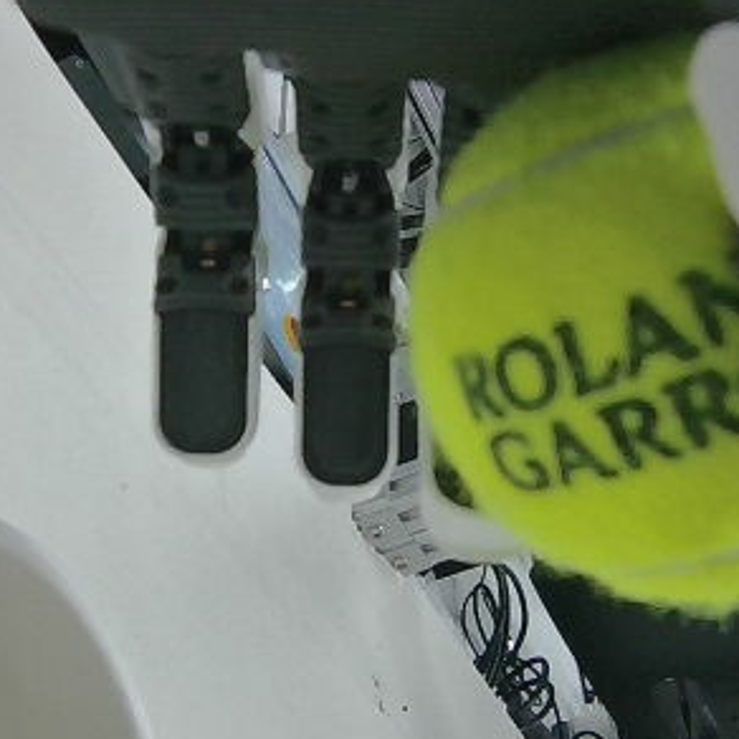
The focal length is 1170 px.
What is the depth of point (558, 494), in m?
0.11
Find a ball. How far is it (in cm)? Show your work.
Position in the image: (608, 396)
Opposite edges: (515, 99), (680, 610)
Size in pixels = √((680 - 515)² + (610 - 99)²) = 537 px
Real size ≈ 5.1 cm
Distance = focal length × real size / size in pixels = 1170 × 5.1 / 537 = 11.1 cm
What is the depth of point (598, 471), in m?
0.11
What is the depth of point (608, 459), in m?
0.11
